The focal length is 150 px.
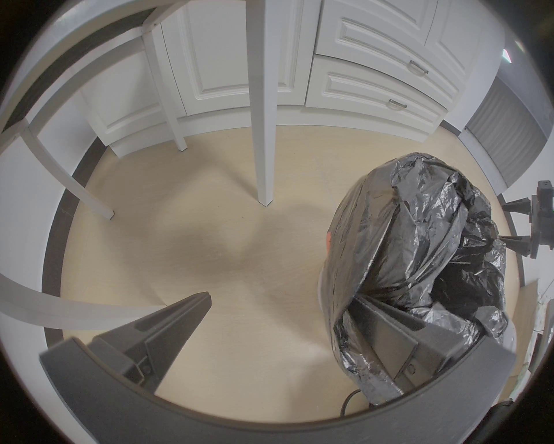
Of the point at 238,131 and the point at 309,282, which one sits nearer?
the point at 309,282

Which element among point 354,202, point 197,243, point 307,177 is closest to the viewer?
point 354,202

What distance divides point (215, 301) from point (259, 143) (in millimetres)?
290

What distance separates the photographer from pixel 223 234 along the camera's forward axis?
316mm

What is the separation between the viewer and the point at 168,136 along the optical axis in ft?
1.46

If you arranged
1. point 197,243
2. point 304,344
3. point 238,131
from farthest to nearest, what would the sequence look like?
point 238,131 > point 197,243 > point 304,344

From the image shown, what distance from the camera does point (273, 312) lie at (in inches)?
10.05

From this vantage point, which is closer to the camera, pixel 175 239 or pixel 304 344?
pixel 304 344

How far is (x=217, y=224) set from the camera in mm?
326

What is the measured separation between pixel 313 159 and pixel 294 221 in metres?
0.23

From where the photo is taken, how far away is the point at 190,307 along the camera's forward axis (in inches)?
2.75

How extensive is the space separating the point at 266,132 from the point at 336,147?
1.282ft

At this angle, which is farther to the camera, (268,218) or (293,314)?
(268,218)

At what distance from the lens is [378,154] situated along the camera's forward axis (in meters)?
0.48

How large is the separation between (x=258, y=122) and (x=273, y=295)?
0.29 metres

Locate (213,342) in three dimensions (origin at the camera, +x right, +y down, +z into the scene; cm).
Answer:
(-12.0, 22.6, 22.3)

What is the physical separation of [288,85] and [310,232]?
0.45 meters

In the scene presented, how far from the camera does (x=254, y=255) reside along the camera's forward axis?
11.84 inches

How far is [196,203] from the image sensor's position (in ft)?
1.13

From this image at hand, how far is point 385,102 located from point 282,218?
628 mm

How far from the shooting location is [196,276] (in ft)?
0.90

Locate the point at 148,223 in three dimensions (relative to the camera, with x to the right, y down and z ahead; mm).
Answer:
(-335, 2, 315)

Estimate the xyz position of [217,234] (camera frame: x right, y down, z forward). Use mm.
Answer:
(-131, 26, 316)
